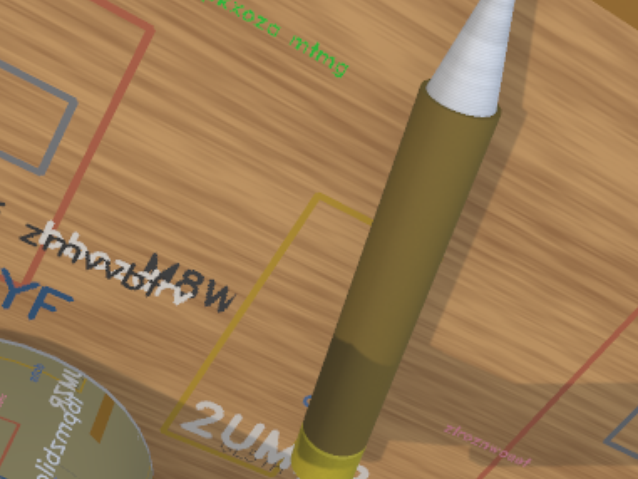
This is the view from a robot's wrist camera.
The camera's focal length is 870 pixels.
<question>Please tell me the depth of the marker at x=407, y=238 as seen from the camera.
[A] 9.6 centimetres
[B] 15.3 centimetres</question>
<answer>[B]</answer>
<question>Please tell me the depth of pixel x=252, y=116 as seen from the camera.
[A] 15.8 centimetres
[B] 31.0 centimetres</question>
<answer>[A]</answer>
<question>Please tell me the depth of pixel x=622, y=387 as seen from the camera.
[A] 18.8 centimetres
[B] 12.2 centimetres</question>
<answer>[A]</answer>
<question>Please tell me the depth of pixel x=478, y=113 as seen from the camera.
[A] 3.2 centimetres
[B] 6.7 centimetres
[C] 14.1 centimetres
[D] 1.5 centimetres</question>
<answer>[C]</answer>
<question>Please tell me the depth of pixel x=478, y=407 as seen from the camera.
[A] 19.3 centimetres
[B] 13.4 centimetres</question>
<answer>[A]</answer>
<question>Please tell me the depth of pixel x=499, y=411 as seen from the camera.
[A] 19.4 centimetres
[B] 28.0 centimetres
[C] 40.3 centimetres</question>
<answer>[A]</answer>
